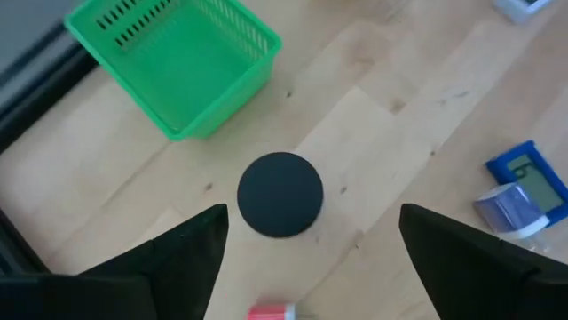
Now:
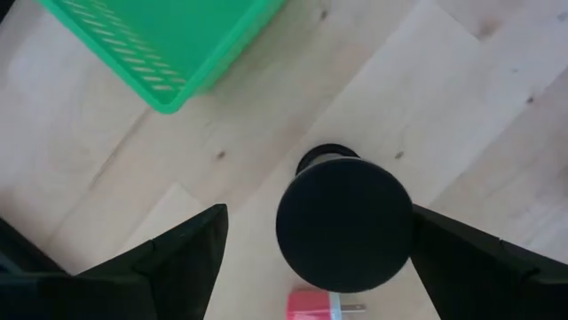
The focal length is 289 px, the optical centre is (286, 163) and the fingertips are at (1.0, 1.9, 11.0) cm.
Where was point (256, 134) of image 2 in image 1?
[236, 172]
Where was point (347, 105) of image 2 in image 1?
[304, 154]
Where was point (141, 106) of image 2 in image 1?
[154, 145]
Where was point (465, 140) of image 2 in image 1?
[391, 179]
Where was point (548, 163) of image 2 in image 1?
[453, 198]
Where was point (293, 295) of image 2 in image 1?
[256, 307]
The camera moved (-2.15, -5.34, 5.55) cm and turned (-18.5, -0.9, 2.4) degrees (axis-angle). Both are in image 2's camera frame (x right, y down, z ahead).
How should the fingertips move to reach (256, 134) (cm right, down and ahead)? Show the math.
Same point in image 1: (236, 172)
Lens distortion: small
Corrected for the turn = (236, 172) rotated by (18.5, 0.9, -2.4) degrees = (237, 78)
Parallax in y = 78 - 134 = -56 px
Pixels from centre = 78 - 163 = -85 px
Depth = (focal length * move down - pixels from centre * move ahead) / parallax = (289 * (-5.34) - (-85) * 5.55) / (-56) = (-1543.26 - (-471.75)) / (-56) = -1071.51 / (-56) = 19.1 cm
Right of the camera = (x - centre x) * depth / focal length = (256 - 286) * 19.1 / 289 = -2.0 cm
Down from the camera = (y - centre y) * depth / focal length = (134 - 163) * 19.1 / 289 = -1.9 cm
Offset = (right, down, depth) - fingertips = (-2.0, -1.9, 19.1) - (1.0, 1.9, 11.0) = (-3.0, -3.8, 8.1) cm
Would the fingertips close on that exact spot? no
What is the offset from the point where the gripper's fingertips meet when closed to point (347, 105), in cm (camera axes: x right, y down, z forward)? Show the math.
Same point in image 1: (304, 154)
Lens distortion: small
Corrected for the turn = (304, 154) rotated by (18.5, 0.9, -2.4) degrees = (307, 55)
Parallax in y = 55 - 105 = -50 px
Pixels from centre = 55 - 163 = -108 px
Depth = (focal length * move down - pixels from centre * move ahead) / parallax = (289 * (-5.34) - (-108) * 5.55) / (-50) = (-1543.26 - (-599.4)) / (-50) = -943.86 / (-50) = 18.9 cm
Right of the camera = (x - centre x) * depth / focal length = (347 - 286) * 18.9 / 289 = 4.0 cm
Down from the camera = (y - centre y) * depth / focal length = (105 - 163) * 18.9 / 289 = -3.8 cm
Offset = (right, down, depth) - fingertips = (4.0, -3.8, 18.9) - (1.0, 1.9, 11.0) = (3.0, -5.7, 7.9) cm
Would the fingertips close on that exact spot? no
